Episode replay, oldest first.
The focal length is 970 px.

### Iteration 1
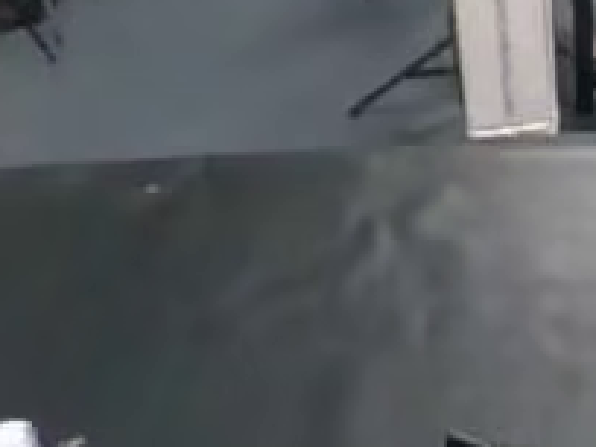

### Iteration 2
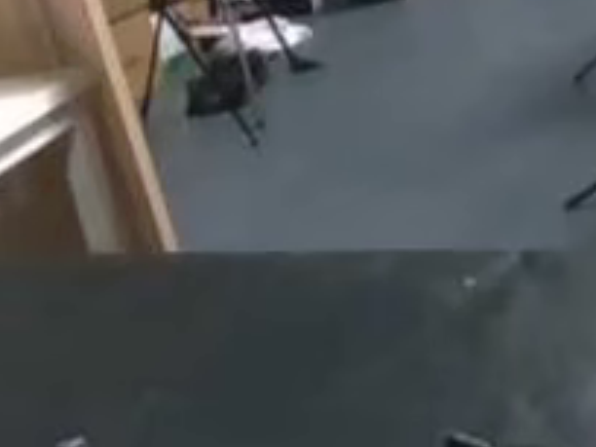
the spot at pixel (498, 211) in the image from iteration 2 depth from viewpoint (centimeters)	251
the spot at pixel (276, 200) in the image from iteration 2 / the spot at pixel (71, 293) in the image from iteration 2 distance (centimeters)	228
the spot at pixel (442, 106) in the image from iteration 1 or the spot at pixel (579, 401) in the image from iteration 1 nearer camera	spot at pixel (579, 401) in the image from iteration 1
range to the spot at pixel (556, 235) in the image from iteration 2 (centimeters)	232
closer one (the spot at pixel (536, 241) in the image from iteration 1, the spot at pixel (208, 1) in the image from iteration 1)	spot at pixel (536, 241) in the image from iteration 1
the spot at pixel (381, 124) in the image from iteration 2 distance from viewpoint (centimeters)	329
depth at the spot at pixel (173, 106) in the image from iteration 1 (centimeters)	276
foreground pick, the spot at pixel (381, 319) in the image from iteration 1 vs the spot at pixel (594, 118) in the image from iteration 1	spot at pixel (381, 319) in the image from iteration 1
